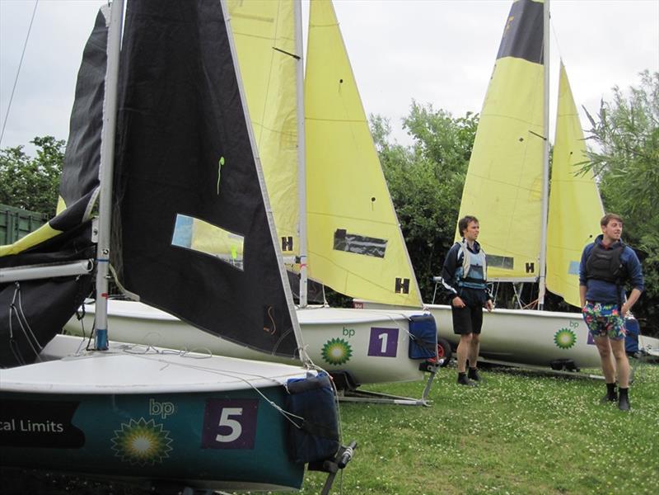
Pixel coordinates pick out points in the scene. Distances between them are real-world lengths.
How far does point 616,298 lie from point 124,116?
4385mm

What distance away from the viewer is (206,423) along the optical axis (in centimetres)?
280

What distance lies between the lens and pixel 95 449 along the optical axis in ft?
9.18

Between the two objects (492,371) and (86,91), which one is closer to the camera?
(86,91)

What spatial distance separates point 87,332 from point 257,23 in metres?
3.54

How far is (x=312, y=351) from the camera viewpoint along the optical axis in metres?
5.57

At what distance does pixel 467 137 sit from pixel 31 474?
18870mm

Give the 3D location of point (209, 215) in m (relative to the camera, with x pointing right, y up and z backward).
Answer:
(-0.60, 0.16, -3.47)

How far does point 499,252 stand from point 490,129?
6.10 ft

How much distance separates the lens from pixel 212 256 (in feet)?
11.2

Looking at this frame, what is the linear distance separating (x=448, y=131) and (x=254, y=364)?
19.6 m

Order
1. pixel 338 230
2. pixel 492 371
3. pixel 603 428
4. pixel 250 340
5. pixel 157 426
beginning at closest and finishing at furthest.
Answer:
pixel 157 426, pixel 250 340, pixel 603 428, pixel 338 230, pixel 492 371

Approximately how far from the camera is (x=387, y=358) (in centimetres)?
564

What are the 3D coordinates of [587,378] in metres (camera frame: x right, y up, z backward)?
(3.00, -1.52, -8.07)

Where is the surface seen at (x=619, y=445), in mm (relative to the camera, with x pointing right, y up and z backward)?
(1951, -1329, -4684)

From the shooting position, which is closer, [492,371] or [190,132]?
[190,132]

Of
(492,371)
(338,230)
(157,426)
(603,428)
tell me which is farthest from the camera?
(492,371)

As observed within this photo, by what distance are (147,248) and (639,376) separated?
7.00m

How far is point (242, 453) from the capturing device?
285cm

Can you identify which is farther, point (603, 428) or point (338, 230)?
point (338, 230)

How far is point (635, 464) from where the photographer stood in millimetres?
4293

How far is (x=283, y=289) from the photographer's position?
11.1ft

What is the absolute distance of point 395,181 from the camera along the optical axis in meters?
16.4
